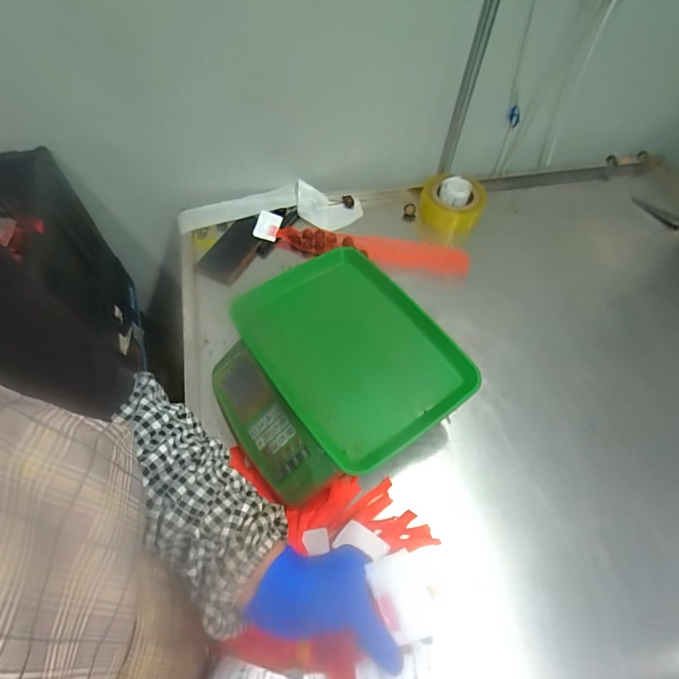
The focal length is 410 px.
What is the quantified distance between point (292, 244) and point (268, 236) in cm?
4.9

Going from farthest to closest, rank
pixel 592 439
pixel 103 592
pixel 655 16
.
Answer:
pixel 655 16, pixel 592 439, pixel 103 592

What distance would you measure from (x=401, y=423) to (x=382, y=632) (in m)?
0.214

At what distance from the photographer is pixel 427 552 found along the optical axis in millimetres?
507

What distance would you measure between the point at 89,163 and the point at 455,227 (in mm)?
675

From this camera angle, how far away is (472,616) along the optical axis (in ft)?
1.545

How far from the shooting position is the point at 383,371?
0.532 m

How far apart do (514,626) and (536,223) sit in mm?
738

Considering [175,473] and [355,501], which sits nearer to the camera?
[175,473]

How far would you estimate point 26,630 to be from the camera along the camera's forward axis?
0.181 meters

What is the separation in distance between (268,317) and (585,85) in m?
0.787

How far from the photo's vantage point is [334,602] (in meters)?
0.350

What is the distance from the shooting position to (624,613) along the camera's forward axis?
47.4 centimetres

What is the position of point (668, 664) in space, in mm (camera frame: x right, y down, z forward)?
(356, 351, 442)

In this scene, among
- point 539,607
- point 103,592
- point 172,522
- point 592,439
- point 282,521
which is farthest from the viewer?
point 592,439

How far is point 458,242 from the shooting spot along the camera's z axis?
84.3 cm

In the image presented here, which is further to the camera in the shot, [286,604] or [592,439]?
[592,439]

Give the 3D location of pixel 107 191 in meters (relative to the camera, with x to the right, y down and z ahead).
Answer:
(-0.414, -0.264, 0.730)

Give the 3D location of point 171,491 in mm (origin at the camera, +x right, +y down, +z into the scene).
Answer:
(-134, 121, 326)

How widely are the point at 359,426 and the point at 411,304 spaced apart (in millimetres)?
191

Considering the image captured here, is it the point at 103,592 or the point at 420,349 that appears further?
the point at 420,349

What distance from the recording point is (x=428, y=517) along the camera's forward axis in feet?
1.733

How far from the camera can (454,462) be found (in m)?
0.573
